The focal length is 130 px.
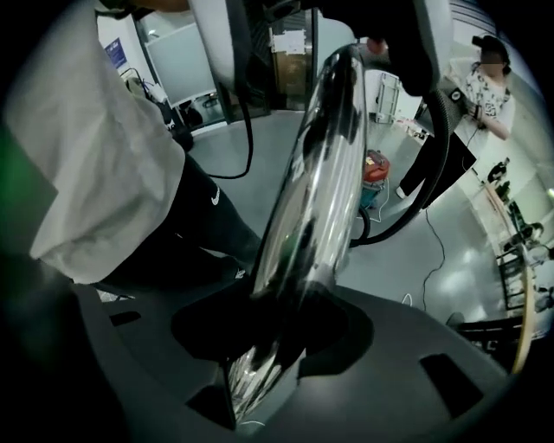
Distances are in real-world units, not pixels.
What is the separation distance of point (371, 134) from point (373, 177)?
6.459ft

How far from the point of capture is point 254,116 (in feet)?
7.151

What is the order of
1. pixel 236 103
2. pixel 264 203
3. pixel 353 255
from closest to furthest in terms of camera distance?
pixel 353 255 < pixel 264 203 < pixel 236 103

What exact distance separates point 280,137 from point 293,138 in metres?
0.176

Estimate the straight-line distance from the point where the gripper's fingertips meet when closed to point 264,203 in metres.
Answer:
1.025

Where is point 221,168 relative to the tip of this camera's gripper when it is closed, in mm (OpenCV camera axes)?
(-611, -623, 1334)

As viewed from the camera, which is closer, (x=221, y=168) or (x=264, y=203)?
(x=264, y=203)

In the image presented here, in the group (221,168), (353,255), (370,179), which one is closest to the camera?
(370,179)

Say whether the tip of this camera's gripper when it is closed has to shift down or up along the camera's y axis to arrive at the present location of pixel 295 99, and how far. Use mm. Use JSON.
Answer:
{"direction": "up", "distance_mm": 2336}

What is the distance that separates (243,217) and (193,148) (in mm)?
1734

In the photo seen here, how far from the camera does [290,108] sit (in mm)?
2178

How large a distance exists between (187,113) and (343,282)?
3.441 metres

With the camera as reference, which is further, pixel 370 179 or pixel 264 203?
pixel 264 203

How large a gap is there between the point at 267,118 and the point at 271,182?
1.783m

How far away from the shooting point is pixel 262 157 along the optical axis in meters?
1.478

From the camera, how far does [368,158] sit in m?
0.685

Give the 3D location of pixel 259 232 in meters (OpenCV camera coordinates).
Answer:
(-0.108, 0.121, 0.985)

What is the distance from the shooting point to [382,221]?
3.082 feet

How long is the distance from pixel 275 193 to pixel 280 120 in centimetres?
177.2

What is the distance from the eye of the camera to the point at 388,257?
789 mm

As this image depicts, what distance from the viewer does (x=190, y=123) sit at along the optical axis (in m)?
2.059

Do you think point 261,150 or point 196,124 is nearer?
point 261,150

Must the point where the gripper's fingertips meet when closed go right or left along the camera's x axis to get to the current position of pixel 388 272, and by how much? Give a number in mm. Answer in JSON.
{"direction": "right", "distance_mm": 849}

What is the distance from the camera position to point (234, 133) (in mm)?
1916

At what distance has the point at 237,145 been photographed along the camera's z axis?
1683 millimetres

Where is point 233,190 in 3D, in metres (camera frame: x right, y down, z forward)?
(-0.389, -0.248, 1.226)

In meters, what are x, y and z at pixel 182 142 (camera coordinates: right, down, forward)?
(-1.418, -1.154, 1.633)
